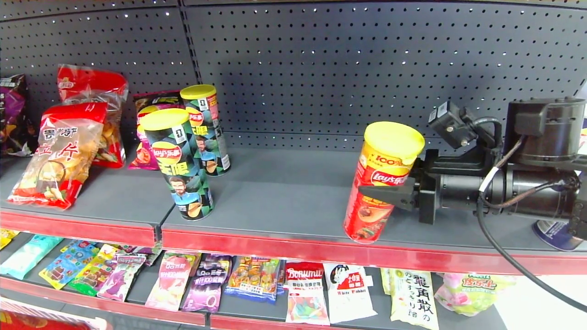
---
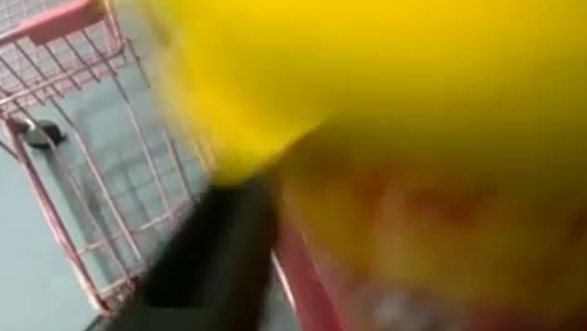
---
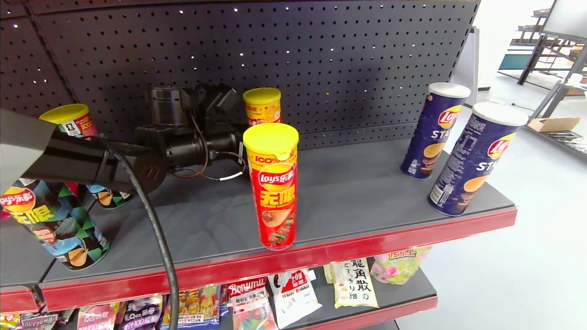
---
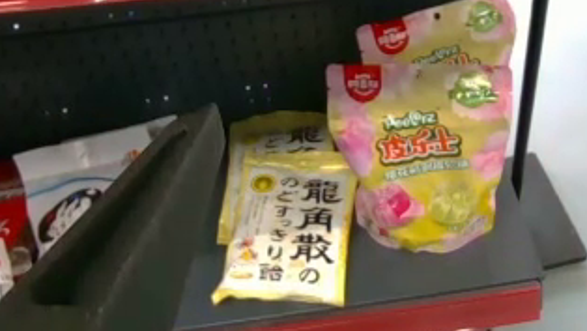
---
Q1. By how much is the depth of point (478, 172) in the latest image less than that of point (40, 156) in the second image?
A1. 2.9 ft

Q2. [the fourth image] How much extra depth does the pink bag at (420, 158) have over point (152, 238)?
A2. 1.6 ft

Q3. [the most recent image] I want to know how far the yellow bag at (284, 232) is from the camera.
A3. 2.2 ft

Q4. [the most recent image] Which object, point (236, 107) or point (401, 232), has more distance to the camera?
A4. Point (236, 107)

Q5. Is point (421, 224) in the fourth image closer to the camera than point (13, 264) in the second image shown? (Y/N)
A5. Y

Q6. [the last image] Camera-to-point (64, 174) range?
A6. 2.4 ft

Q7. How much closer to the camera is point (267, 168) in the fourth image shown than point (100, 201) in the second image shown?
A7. 2.2 ft

